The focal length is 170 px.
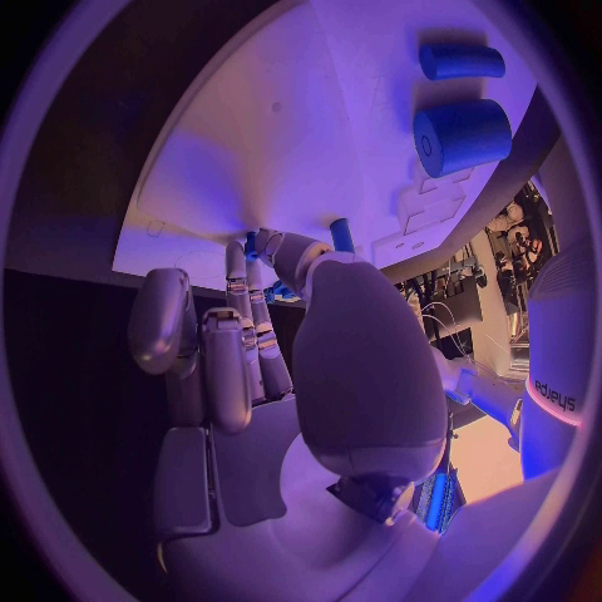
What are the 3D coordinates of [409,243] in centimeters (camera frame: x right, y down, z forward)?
(17.7, -7.1, 22.4)

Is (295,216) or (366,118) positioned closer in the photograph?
(366,118)

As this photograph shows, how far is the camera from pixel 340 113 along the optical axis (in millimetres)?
62

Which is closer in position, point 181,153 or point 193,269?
point 181,153

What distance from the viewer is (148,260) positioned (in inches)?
5.13

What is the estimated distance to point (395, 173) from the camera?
0.343ft

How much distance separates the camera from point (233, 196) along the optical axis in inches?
3.58

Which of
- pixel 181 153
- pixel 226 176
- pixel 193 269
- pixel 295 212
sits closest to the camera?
pixel 181 153

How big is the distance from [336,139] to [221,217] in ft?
0.27

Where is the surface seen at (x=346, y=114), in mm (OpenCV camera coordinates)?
(25, -75, 63)

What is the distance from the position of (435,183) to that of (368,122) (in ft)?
0.27

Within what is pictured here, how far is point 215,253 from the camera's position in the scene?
0.16 m

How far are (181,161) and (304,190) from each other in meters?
0.08

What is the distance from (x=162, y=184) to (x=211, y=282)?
16.3 cm

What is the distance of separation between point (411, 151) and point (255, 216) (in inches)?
4.72

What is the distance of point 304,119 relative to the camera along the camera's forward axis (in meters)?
0.06

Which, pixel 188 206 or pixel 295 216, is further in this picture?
pixel 295 216

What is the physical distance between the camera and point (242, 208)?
10.3cm

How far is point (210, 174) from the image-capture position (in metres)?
0.07

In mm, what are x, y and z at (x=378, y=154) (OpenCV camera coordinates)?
(54, -77, 89)

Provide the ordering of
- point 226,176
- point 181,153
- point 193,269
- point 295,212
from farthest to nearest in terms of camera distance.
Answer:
point 193,269, point 295,212, point 226,176, point 181,153

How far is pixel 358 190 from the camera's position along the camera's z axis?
11.6 cm
